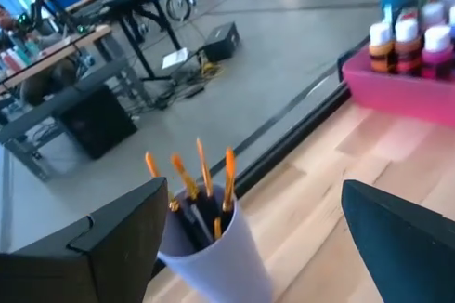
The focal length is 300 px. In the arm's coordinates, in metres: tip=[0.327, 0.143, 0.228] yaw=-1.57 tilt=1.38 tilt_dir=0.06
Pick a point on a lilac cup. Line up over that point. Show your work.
Lilac cup: pixel (217, 253)
Spot straight below the gripper: below the picture
Gap right in the picture ≈ -0.051 m
Gap up in the picture ≈ 0.062 m
Picture right, in the arm's axes = (cos(yaw), sin(yaw)) = (cos(-1.57), sin(-1.57)) = (0.001, -1.000)
Picture up, in the arm's axes = (-sin(yaw), cos(yaw)) = (1.000, 0.001)
Move = gap right × picture right + gap up × picture up = -0.051 × (0.001, -1.000) + 0.062 × (1.000, 0.001) = (0.062, 0.051) m
Goal = tip + move = (0.327, 0.143) + (0.062, 0.051) = (0.389, 0.194) m
Distance to move = √(0.062² + 0.051²) = 0.080 m
Lined up before the move (within 0.02 m)? 0.080 ≥ 0.02, so no
